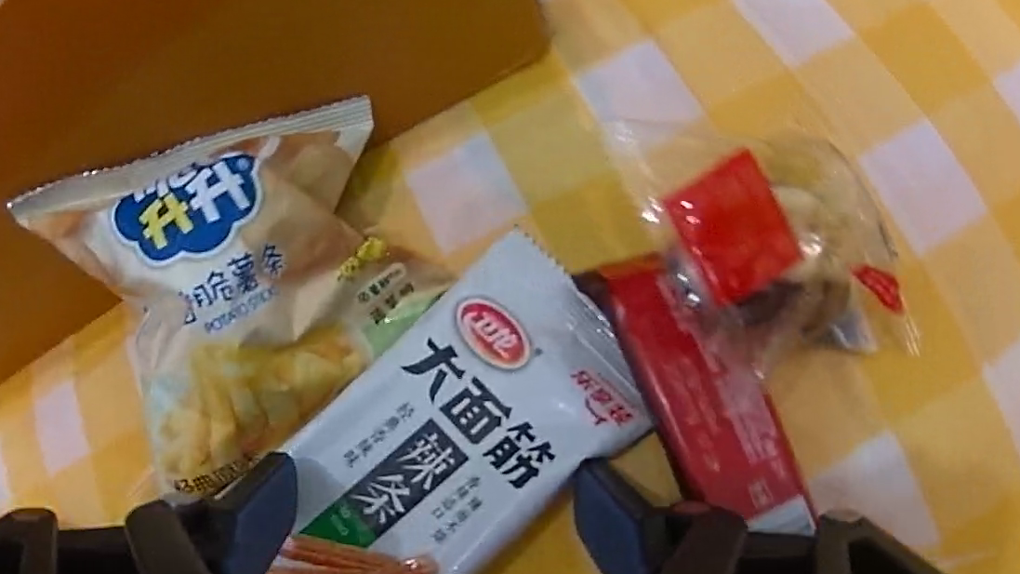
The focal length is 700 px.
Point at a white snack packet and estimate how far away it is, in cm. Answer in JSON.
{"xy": [464, 429], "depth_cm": 13.7}
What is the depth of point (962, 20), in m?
0.148
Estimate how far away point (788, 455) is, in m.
0.133
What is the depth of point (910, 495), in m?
0.130
